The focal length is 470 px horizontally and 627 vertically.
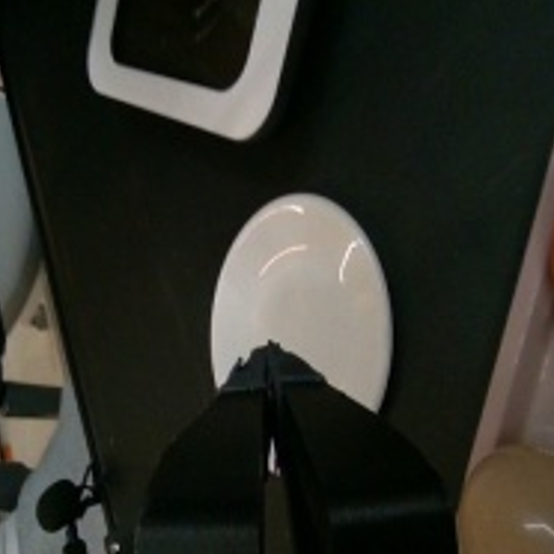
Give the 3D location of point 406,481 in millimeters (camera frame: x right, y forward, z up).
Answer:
(21, 77, -25)

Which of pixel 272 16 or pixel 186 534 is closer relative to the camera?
pixel 186 534

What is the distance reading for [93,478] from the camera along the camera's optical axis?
0.299 meters

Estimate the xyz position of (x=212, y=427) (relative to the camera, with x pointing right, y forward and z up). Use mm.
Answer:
(-13, 94, -23)

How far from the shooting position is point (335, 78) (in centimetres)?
22.4

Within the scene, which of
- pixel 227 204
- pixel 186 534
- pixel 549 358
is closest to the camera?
pixel 186 534

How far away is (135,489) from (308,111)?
19.6 centimetres

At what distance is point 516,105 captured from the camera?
0.178 meters

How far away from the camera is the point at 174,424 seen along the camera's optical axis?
268mm

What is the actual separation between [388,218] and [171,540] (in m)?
0.155

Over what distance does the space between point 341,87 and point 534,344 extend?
0.117 m

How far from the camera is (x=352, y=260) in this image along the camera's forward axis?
202 mm

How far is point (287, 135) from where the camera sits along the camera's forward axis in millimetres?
237

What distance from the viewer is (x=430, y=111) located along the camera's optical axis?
0.196 m

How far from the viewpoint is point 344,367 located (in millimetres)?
202

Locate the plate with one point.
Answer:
(314, 287)

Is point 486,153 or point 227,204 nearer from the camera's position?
point 486,153

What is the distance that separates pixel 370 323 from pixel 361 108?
0.073 m
